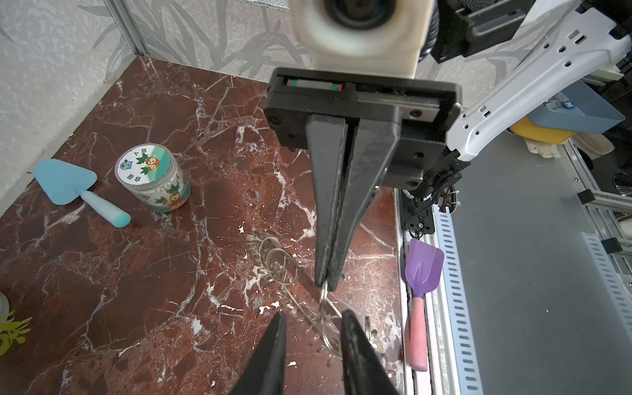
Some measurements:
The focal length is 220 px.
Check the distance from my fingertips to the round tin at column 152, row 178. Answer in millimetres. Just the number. 372
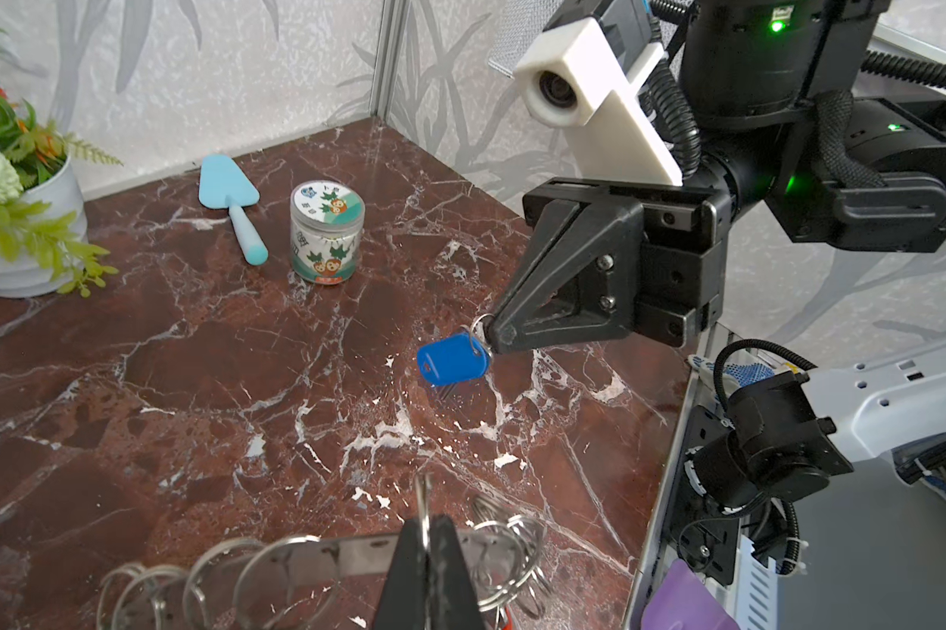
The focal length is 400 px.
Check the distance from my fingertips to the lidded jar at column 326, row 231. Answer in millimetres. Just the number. 394
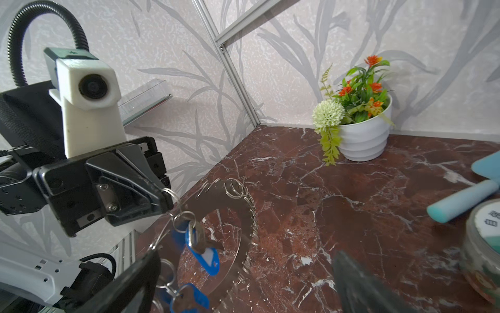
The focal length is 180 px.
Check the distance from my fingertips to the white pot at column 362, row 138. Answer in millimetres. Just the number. 388
